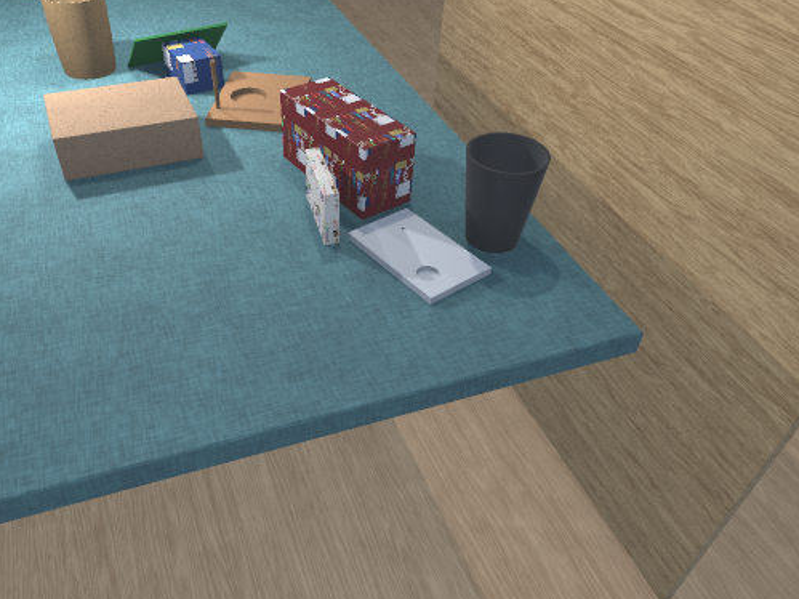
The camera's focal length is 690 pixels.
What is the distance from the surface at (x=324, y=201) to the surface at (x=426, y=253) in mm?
About 124 mm.
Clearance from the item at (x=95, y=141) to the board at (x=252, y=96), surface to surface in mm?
About 23 mm.
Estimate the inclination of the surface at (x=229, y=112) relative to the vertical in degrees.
About 88 degrees.
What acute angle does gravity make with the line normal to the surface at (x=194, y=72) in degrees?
About 90 degrees.
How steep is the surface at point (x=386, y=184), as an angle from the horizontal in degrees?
About 90 degrees.
